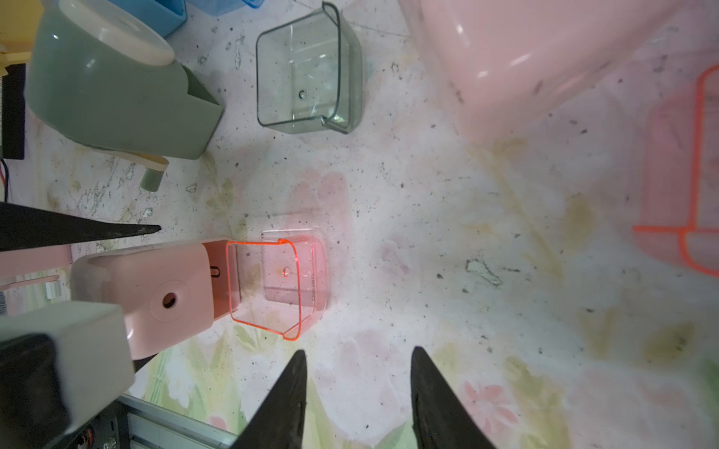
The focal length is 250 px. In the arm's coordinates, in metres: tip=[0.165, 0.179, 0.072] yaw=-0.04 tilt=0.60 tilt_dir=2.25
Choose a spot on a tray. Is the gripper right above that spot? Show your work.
Tray: at (276, 284)
Where the gripper would land: (399, 308)
Offset right in the picture: about -0.093 m
Offset up in the picture: about 0.002 m
Picture right, in the arm's axes = (cos(yaw), sin(yaw)) = (cos(-0.04), sin(-0.04)) = (0.999, -0.040)
Picture up, in the arm's axes = (-sin(yaw), cos(yaw)) = (0.040, 0.999)
Move = offset right * picture right + offset up * picture up = -0.093 * (0.999, -0.040) + 0.002 * (0.040, 0.999) = (-0.093, 0.006) m
New position = tip + move = (0.165, 0.179) + (-0.093, 0.006) = (0.072, 0.185) m
Distance to move = sqrt((-0.093)^2 + 0.006^2) = 0.093 m
Lined up (within 0.02 m)? 0.093 >= 0.02, so no
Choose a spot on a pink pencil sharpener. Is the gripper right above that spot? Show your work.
Pink pencil sharpener: at (155, 295)
Where the gripper would land: (399, 308)
Offset right in the picture: about -0.119 m
Offset up in the picture: about 0.009 m
Picture right, in the arm's axes = (cos(yaw), sin(yaw)) = (cos(-0.04), sin(-0.04)) = (0.999, -0.040)
Picture up, in the arm's axes = (-sin(yaw), cos(yaw)) = (0.040, 0.999)
Move = offset right * picture right + offset up * picture up = -0.119 * (0.999, -0.040) + 0.009 * (0.040, 0.999) = (-0.119, 0.014) m
New position = tip + move = (0.165, 0.179) + (-0.119, 0.014) = (0.046, 0.193) m
Distance to move = sqrt((-0.119)^2 + 0.014^2) = 0.120 m
Lined up (within 0.02 m)? 0.120 >= 0.02, so no
